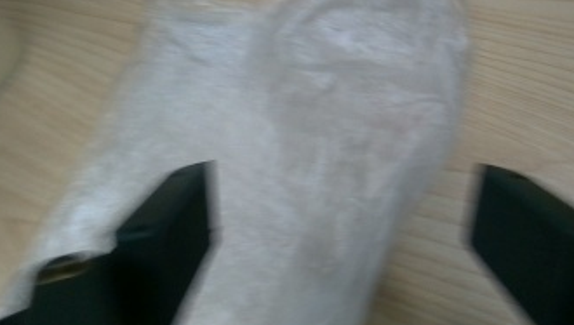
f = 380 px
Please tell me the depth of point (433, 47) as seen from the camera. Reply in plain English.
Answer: Relative to the camera, point (433, 47) sits at a depth of 18.2 centimetres.
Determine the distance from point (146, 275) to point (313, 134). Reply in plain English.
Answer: The vector from point (146, 275) to point (313, 134) has a length of 11.7 centimetres.
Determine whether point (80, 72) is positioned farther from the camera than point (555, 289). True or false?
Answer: True.
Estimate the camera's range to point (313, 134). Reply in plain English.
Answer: The camera is separated from point (313, 134) by 17.2 centimetres.
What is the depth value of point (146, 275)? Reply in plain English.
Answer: The distance between the camera and point (146, 275) comes out to 6.6 centimetres.
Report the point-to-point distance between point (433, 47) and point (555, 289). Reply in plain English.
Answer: Point (433, 47) and point (555, 289) are 14.4 centimetres apart.
